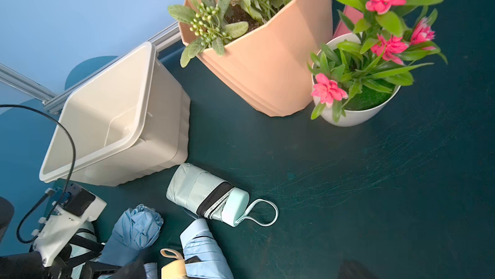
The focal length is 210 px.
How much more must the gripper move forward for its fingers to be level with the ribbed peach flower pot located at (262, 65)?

8.0 inches along the approach axis.

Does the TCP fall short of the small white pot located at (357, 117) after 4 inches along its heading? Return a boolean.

True

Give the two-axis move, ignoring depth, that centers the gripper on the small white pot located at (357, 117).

Just 5.8 inches right and 0.5 inches up.

